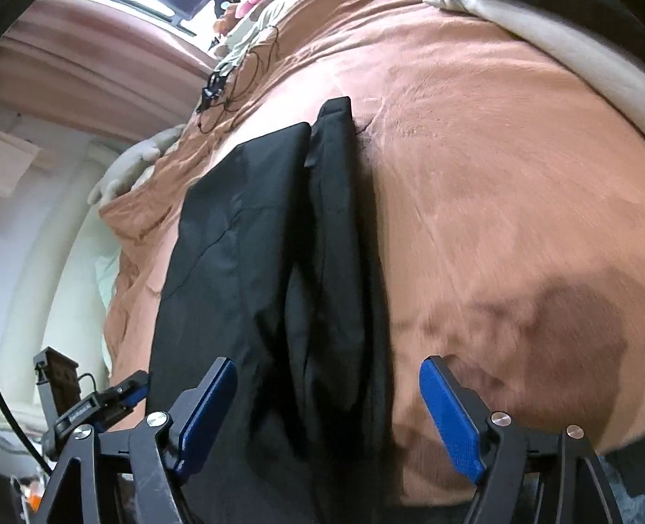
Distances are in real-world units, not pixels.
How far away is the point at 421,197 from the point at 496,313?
8.3 cm

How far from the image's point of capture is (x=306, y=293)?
0.157 m

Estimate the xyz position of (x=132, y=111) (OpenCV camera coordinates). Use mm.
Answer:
(-1178, -969, 1326)

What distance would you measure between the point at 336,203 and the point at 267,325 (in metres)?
0.082

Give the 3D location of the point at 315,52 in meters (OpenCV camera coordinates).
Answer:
(-0.016, -0.408, 0.449)

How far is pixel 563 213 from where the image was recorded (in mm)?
98

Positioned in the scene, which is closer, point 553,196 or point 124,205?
point 553,196

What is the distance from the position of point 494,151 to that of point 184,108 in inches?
71.50

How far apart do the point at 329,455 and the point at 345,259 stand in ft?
0.339

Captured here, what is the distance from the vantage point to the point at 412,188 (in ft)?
0.562

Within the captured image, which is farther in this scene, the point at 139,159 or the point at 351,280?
the point at 139,159

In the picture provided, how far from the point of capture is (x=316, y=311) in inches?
5.95

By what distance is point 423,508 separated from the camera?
9.1cm

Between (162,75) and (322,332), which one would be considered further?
(162,75)

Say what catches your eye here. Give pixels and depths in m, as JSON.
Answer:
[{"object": "garment", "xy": [267, 262], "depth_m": 0.166}]

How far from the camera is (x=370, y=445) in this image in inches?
4.57

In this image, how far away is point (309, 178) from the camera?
198 mm

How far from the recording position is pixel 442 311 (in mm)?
130
